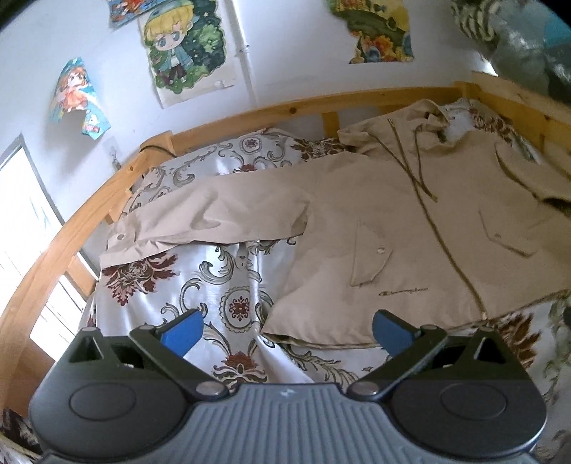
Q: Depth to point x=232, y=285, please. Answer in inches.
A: 16.9 inches
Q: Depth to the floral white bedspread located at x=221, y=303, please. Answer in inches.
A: 15.6 inches
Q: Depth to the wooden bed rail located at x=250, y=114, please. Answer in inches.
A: 27.4 inches
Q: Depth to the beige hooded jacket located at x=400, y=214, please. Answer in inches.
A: 19.8 inches
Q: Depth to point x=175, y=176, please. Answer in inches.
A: 22.6 inches
